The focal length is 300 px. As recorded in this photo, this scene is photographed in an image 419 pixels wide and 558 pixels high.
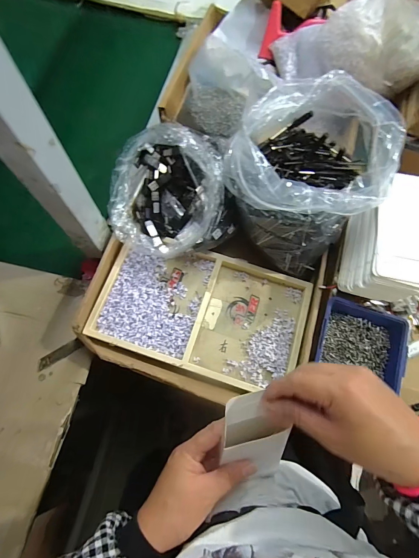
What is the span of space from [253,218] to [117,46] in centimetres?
62.2

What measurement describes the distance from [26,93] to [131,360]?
13.43 inches

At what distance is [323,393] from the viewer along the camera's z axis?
0.736 ft

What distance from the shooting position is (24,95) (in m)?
0.25

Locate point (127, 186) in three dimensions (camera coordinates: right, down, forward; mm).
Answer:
(-133, -150, 479)

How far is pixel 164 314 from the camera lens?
48.2 cm

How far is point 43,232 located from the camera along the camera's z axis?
1.855 feet

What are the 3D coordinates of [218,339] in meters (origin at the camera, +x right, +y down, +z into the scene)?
(0.015, 0.098, 0.477)

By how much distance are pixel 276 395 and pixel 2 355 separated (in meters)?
0.44

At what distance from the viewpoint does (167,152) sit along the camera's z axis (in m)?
0.51

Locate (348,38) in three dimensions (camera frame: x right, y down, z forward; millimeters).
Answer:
(231, -399, 491)

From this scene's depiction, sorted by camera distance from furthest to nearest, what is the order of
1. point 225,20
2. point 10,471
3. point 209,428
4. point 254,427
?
1. point 225,20
2. point 10,471
3. point 209,428
4. point 254,427

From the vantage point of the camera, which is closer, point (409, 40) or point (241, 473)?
point (241, 473)

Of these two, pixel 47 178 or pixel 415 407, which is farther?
pixel 415 407

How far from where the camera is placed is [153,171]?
1.698ft

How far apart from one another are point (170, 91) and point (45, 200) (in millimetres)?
379

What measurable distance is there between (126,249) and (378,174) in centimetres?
39.0

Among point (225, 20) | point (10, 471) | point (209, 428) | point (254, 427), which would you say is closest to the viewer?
point (254, 427)

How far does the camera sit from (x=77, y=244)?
463mm

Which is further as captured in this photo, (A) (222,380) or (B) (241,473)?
(A) (222,380)

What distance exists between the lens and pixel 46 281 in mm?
506

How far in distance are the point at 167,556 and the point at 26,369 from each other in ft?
1.12

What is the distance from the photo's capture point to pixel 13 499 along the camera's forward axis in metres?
0.41
